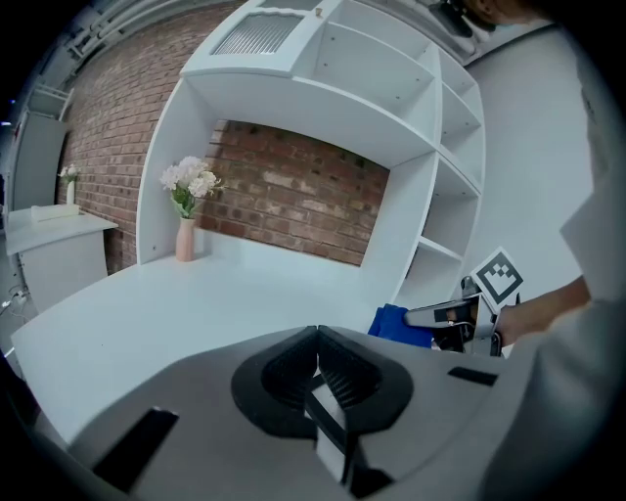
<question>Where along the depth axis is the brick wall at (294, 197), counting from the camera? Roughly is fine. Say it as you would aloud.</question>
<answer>Fifty-six centimetres</answer>
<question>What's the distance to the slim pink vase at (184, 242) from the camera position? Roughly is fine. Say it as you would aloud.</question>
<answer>Thirty-five centimetres</answer>
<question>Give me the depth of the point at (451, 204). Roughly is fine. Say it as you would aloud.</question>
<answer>Forty-seven centimetres</answer>
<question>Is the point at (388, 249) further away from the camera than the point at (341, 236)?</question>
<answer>No</answer>
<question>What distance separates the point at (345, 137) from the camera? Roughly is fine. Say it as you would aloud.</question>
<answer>Forty centimetres</answer>
